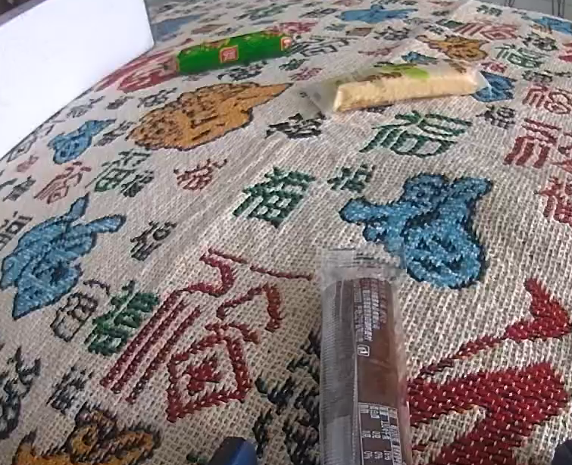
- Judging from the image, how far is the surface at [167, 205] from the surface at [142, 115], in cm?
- 13 centimetres
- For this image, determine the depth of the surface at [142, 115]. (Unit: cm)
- 32 centimetres
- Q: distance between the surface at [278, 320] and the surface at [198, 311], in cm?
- 3 centimetres
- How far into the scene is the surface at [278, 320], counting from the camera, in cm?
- 15 centimetres
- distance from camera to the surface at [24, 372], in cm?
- 16 centimetres
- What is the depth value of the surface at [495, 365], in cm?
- 12 centimetres
